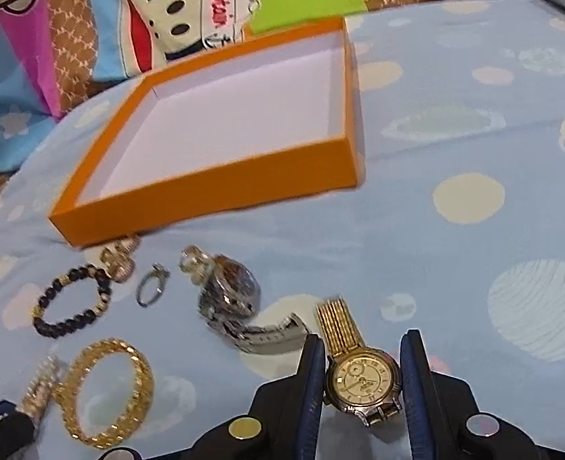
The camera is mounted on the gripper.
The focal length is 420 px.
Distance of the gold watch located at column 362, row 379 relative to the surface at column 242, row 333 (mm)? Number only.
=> 72
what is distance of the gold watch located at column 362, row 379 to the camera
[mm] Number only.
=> 112
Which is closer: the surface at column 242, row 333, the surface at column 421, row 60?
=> surface at column 242, row 333
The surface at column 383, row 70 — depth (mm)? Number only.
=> 303
